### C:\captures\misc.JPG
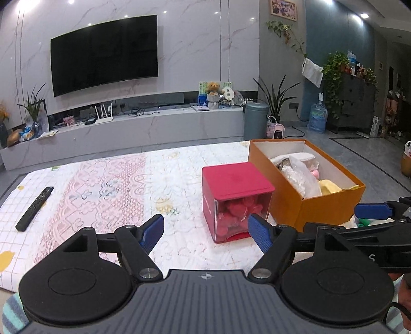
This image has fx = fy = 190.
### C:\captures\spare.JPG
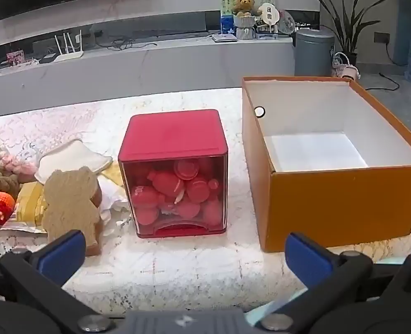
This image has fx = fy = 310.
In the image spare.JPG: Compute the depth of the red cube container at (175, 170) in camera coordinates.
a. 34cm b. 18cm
a
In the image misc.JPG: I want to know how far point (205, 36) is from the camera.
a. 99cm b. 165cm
b
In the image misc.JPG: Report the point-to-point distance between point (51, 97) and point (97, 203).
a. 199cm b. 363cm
a
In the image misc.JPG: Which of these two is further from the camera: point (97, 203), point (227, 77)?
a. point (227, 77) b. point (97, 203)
a
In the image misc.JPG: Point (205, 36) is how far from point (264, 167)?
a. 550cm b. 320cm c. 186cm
c
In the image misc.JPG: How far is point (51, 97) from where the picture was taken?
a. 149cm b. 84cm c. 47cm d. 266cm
a
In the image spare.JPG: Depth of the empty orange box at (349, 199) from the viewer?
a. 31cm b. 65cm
a
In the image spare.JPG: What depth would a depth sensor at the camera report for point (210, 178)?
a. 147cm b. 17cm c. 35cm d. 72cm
c
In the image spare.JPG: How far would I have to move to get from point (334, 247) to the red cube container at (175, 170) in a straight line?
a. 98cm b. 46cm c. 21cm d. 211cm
c
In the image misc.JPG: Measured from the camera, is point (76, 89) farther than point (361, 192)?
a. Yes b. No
a
